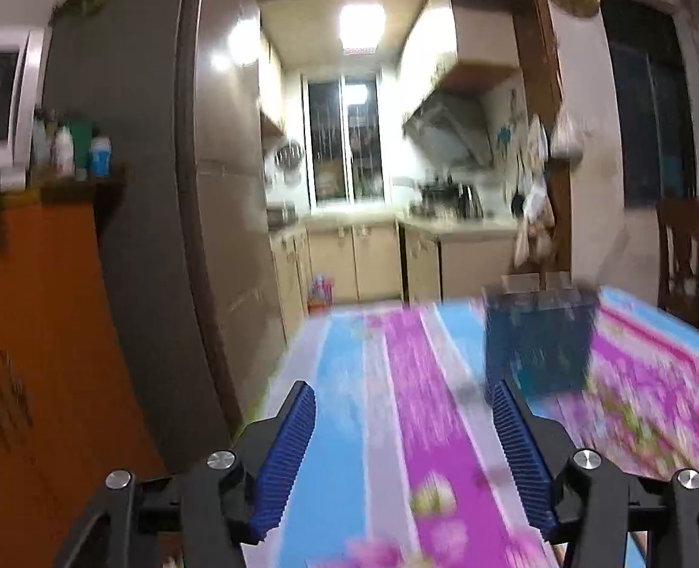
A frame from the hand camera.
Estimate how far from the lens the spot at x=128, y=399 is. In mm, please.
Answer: 796 mm
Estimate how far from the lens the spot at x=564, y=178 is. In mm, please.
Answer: 1455 mm
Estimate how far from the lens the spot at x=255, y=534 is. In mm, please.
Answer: 63 mm
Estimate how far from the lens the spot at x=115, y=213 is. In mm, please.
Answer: 828 mm
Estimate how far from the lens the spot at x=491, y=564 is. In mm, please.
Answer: 213 mm
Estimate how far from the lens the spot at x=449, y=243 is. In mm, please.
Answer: 1795 mm
